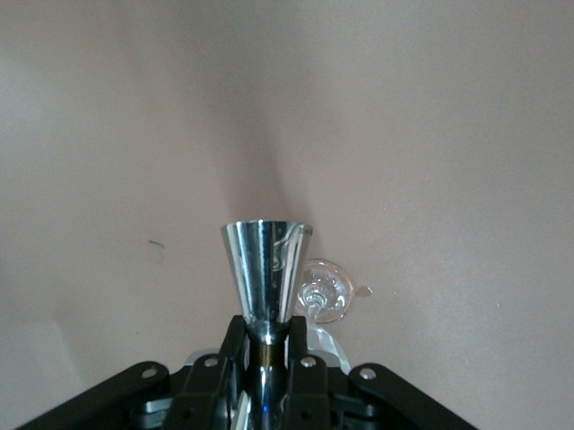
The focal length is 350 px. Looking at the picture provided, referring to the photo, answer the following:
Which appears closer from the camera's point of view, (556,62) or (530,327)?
(556,62)

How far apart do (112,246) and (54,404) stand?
26.2cm

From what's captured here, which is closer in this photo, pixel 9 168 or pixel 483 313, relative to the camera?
pixel 483 313

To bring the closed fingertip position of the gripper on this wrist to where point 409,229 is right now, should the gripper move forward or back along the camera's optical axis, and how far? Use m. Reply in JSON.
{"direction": "forward", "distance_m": 0.155}

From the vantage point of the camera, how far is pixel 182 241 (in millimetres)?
371

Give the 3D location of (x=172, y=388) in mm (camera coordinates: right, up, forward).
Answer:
(-38, -55, 112)

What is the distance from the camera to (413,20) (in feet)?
0.922

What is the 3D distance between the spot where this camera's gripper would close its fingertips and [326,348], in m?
0.088

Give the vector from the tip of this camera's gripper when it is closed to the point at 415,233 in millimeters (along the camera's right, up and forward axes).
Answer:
(126, 49, 155)

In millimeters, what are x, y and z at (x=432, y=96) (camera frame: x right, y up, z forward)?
(120, 103, 291)

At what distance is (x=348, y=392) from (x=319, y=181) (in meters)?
0.235

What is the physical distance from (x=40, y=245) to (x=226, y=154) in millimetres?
263

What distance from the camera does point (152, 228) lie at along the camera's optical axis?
37.5 cm

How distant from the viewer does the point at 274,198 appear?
33.9cm

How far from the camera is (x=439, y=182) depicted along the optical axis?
0.305m

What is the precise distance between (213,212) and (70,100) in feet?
0.627

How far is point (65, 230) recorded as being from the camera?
39.8cm

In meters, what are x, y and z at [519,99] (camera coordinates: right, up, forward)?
(0.186, 0.096, 0.278)

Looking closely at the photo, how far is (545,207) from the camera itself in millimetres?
292

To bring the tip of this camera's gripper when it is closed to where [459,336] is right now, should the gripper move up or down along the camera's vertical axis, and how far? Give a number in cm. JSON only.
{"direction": "down", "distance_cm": 5.1}

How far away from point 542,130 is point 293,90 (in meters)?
0.209

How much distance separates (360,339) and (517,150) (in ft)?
0.743

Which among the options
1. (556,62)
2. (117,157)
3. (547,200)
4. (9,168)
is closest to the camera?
(556,62)

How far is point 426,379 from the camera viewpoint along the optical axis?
0.349 m

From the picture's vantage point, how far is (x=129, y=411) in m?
0.105

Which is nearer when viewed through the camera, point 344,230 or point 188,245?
point 344,230

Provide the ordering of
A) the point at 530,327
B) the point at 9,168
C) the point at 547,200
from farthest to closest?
1. the point at 9,168
2. the point at 530,327
3. the point at 547,200
